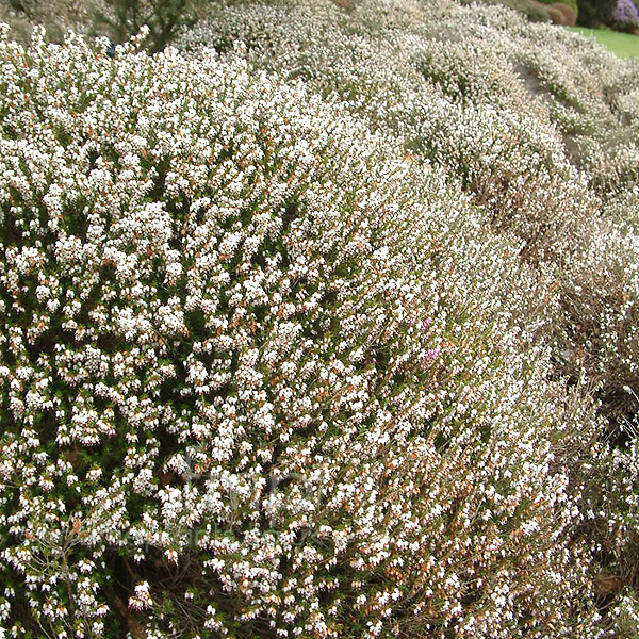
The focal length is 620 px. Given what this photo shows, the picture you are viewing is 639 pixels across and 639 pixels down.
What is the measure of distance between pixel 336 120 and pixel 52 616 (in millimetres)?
4151

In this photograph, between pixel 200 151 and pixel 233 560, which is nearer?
pixel 233 560

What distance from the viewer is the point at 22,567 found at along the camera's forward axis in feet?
7.30

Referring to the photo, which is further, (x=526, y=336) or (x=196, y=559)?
(x=526, y=336)

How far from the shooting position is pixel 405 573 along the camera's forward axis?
2855mm

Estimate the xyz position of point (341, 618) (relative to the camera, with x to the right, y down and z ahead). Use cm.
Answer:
(9, 130, 271)

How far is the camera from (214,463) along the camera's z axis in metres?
2.67

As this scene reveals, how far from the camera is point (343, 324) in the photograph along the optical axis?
331 cm

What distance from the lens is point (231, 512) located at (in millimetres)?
2525

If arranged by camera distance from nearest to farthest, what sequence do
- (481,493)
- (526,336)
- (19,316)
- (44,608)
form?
(44,608)
(19,316)
(481,493)
(526,336)

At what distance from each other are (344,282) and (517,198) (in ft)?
12.5

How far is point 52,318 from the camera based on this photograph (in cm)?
284

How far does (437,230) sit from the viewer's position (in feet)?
16.0

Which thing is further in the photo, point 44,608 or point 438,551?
point 438,551

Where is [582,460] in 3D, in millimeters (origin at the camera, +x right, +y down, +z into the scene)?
(1731, 930, 4105)

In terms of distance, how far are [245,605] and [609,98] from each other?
11859mm

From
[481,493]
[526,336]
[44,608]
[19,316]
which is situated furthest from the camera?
[526,336]

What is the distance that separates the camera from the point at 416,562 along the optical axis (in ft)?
9.48

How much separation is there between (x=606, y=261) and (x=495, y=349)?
1.87 metres

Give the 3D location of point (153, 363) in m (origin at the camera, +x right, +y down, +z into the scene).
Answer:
(-0.74, 0.20, 2.79)

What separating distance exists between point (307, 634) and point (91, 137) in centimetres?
274

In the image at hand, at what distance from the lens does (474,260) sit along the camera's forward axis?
16.1ft

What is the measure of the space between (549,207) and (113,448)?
526cm
